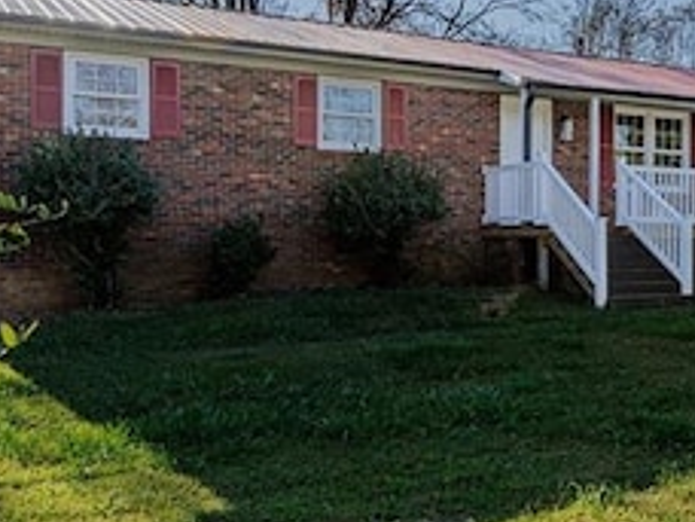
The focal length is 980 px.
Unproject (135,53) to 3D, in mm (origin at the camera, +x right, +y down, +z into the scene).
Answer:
(-2583, -2618, 12844)

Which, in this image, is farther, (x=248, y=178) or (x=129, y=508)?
(x=248, y=178)

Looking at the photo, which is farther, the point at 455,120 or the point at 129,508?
the point at 455,120

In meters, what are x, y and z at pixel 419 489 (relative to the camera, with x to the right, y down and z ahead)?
(0.43, 1.30, 5.71)

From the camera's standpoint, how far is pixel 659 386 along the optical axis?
311 inches

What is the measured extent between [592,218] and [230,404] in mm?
6694

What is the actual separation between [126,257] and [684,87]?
34.4ft

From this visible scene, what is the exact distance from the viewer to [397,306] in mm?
12418

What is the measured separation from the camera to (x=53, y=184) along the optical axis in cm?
1162

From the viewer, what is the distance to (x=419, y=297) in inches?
509

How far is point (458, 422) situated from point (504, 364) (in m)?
2.02

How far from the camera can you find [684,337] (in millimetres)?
10246

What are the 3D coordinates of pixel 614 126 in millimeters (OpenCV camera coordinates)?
(4524, -2272, 16103)

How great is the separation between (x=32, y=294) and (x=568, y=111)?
8.44 m

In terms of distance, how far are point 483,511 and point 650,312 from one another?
23.6 ft

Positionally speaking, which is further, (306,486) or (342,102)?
(342,102)

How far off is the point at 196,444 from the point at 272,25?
10.2 metres

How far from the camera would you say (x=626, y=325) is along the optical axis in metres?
11.0

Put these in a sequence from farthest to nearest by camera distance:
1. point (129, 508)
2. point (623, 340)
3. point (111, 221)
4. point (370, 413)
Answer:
point (111, 221) → point (623, 340) → point (370, 413) → point (129, 508)

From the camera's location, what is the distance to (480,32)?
28.4 meters

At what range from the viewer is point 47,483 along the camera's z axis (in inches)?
243

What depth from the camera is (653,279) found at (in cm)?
1352

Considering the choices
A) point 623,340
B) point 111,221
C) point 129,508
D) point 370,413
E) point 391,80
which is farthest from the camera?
point 391,80
